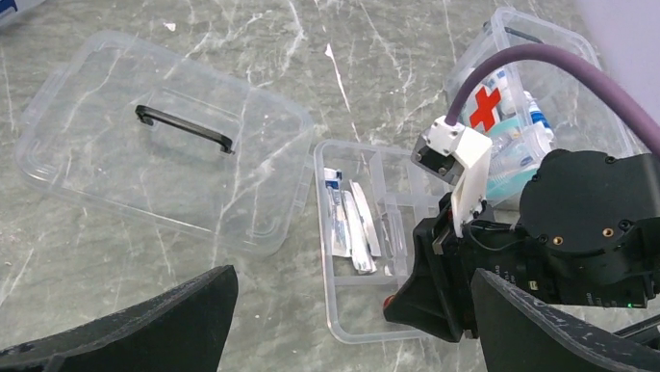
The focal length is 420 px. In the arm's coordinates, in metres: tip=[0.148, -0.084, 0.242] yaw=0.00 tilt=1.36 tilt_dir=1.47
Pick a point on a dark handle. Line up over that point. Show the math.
Dark handle: at (148, 115)
Where the gripper would land: (241, 361)
Offset right in the picture ≈ -0.109 m
Offset up in the picture ≈ 0.177 m
Picture right, in the arm's axes = (cos(yaw), sin(yaw)) = (cos(0.00), sin(0.00)) = (1.000, 0.000)
Picture up, in the arm's axes = (-sin(yaw), cos(yaw)) = (0.000, 1.000)
Move = offset right * picture right + offset up * picture up = -0.109 * (1.000, 0.000) + 0.177 * (0.000, 1.000) = (-0.109, 0.177) m
Goal = tip + move = (0.148, -0.084) + (-0.109, 0.177) = (0.039, 0.093) m
Length of the move = sqrt((-0.109)^2 + 0.177^2) = 0.208 m
Lined up before moving (within 0.02 m)? 0.208 >= 0.02, so no
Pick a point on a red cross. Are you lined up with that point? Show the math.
Red cross: at (483, 117)
Where the gripper would land: (241, 361)
Offset right in the picture ≈ 0.231 m
Offset up in the picture ≈ 0.290 m
Picture right, in the arm's axes = (cos(yaw), sin(yaw)) = (cos(0.00), sin(0.00)) = (1.000, 0.000)
Picture up, in the arm's axes = (-sin(yaw), cos(yaw)) = (0.000, 1.000)
Move = offset right * picture right + offset up * picture up = 0.231 * (1.000, 0.000) + 0.290 * (0.000, 1.000) = (0.231, 0.290) m
Goal = tip + move = (0.148, -0.084) + (0.231, 0.290) = (0.379, 0.206) m
Length of the move = sqrt(0.231^2 + 0.290^2) = 0.371 m
Lined up (within 0.02 m)? 0.371 >= 0.02, so no
